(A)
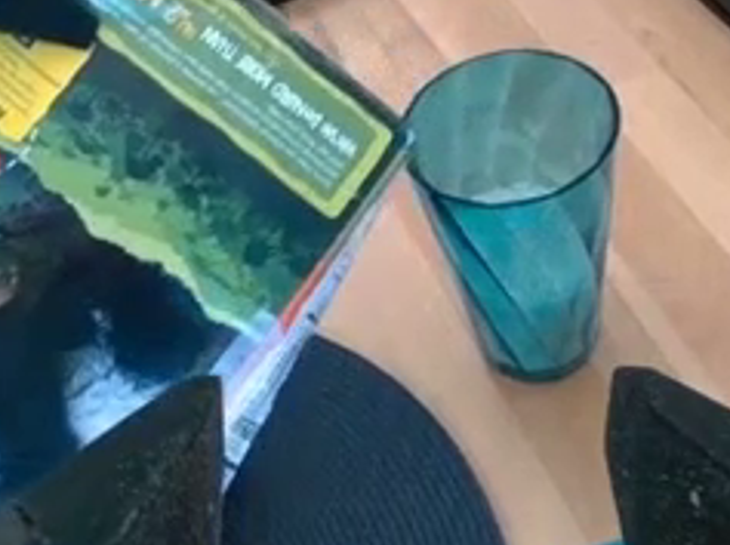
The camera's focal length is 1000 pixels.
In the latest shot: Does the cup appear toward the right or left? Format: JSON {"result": "right"}
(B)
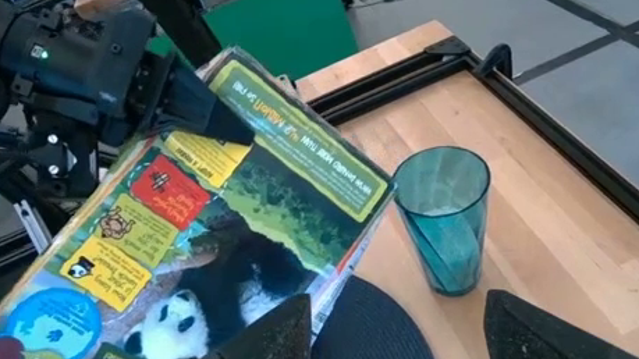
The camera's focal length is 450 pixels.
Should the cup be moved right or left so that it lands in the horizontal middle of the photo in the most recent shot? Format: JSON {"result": "left"}
